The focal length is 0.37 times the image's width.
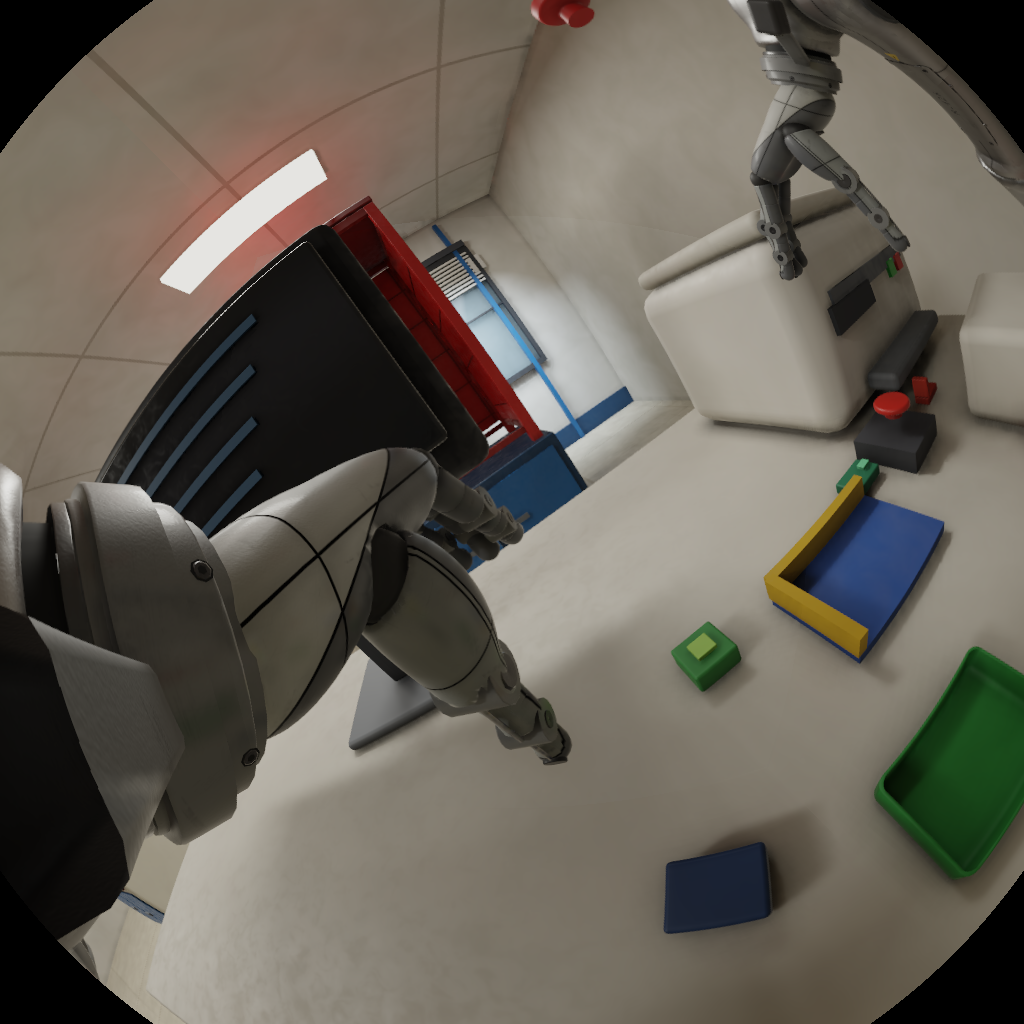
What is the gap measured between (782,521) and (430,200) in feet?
13.990

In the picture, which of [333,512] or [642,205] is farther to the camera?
[642,205]

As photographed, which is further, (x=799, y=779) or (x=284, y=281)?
(x=284, y=281)

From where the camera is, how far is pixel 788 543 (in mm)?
355

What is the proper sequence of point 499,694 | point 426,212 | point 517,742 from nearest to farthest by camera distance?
point 499,694 < point 517,742 < point 426,212

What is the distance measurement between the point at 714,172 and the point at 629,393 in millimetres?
3092

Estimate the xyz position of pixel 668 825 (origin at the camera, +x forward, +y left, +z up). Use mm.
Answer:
(202, -121, -242)

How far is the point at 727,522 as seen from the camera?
1.503 ft

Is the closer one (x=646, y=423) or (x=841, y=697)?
(x=841, y=697)

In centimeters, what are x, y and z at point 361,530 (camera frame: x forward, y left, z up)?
(7.8, 3.3, -0.4)

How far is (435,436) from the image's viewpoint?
470mm

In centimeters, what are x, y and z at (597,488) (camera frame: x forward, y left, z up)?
(82.0, -19.0, 5.2)

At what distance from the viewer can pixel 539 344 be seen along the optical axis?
400.7cm

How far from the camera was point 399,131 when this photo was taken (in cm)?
163.1

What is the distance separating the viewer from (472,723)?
0.434 meters

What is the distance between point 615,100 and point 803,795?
2.951 m

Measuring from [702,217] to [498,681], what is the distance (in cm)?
263.2

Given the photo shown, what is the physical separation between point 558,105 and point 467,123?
80.7 centimetres

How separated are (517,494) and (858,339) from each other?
1821 millimetres

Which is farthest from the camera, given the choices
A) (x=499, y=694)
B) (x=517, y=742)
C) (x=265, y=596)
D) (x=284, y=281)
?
(x=284, y=281)

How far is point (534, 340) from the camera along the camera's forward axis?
392.9 centimetres

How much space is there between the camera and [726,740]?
23.5cm

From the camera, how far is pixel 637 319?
10.069 feet
